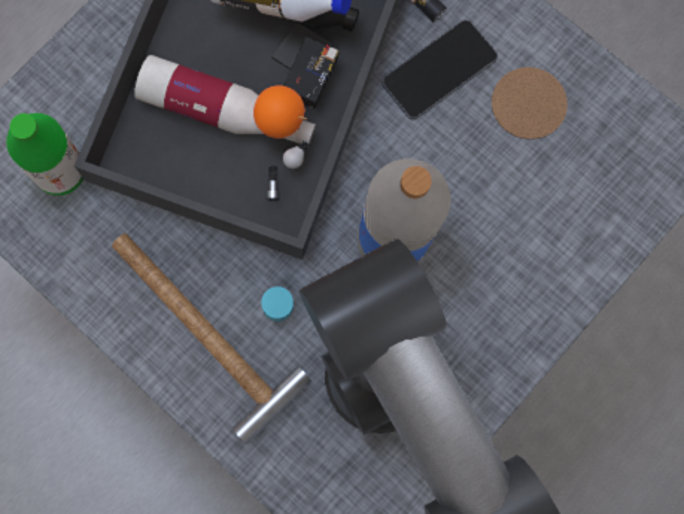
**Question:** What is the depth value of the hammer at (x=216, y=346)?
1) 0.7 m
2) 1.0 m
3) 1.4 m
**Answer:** 3

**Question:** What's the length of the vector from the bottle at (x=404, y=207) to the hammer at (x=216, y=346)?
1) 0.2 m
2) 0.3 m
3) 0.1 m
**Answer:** 2

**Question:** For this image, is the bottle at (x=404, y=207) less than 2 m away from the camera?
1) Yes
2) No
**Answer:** 1

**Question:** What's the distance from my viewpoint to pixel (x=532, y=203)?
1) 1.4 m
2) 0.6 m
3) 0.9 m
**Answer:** 1

